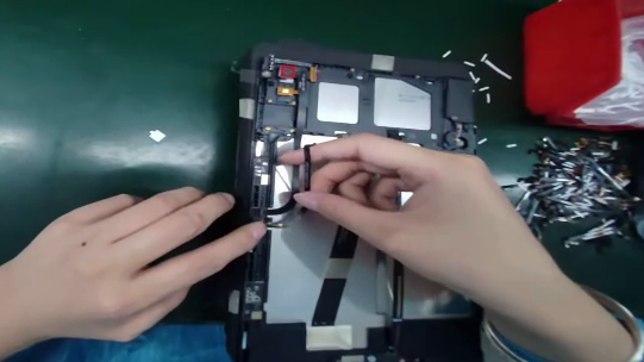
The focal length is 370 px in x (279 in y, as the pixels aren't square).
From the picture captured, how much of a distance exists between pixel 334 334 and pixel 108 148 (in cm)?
19.7

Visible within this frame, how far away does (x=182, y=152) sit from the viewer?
0.240 metres

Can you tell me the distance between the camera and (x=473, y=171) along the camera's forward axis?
0.174 m

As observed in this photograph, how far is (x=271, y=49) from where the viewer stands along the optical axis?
212 mm

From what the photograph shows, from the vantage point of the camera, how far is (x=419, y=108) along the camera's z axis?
25.9 centimetres

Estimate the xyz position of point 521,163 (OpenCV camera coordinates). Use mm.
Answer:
(160, -24, 379)

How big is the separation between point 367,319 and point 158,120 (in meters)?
0.206

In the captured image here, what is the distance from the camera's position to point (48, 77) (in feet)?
0.645

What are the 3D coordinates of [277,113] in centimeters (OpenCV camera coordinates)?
(-2.5, -5.2, 21.1)

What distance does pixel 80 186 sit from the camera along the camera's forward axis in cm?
20.8

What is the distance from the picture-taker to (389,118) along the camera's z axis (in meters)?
0.248

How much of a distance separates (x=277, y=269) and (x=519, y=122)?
11.19 inches

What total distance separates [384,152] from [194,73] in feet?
0.502

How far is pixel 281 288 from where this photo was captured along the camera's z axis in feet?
0.710

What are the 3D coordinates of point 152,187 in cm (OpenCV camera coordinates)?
(-11.2, 0.7, 23.2)

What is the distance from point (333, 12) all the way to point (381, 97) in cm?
12.0

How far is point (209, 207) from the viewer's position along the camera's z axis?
0.572 ft

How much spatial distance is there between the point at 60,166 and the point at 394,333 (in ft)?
0.777
